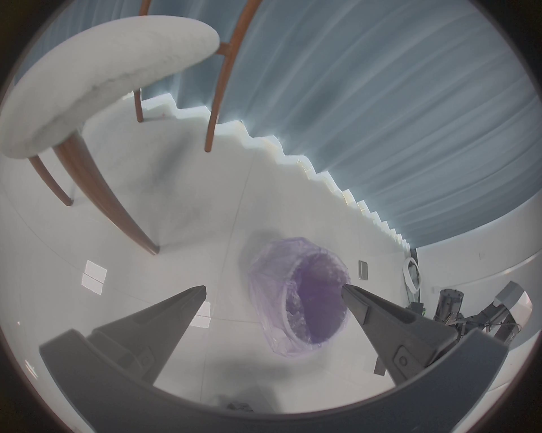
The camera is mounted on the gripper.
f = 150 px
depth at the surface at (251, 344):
0.390 m
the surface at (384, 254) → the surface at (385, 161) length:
0.797 m
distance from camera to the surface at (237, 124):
0.646 m
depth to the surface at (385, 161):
0.591 m
